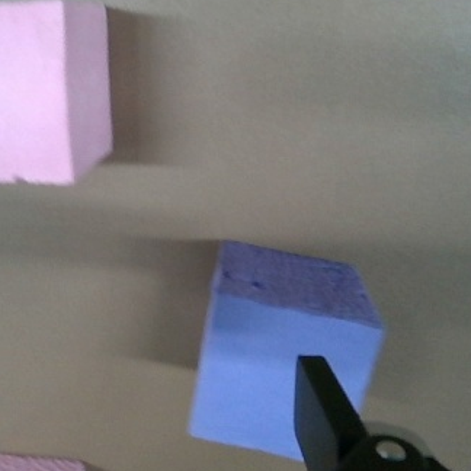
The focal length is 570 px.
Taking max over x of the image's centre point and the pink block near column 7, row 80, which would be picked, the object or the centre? the centre
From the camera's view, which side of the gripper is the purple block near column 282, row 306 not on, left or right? left
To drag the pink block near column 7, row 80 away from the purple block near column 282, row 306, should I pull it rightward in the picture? no
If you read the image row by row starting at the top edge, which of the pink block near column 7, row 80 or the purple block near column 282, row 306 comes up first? the pink block
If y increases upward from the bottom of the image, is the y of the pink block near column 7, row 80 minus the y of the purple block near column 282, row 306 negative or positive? positive
